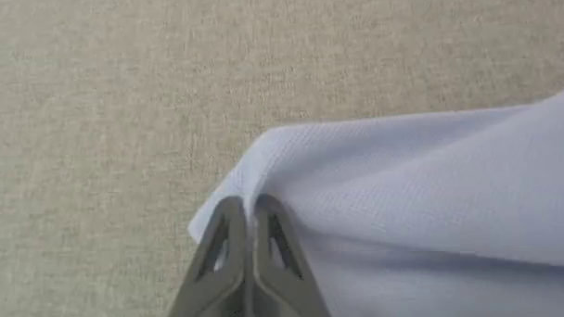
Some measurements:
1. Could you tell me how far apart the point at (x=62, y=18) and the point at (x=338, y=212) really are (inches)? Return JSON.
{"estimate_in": 7.8}
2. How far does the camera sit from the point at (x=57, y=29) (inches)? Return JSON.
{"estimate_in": 9.0}
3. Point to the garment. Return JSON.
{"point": [555, 230]}
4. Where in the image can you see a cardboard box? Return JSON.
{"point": null}
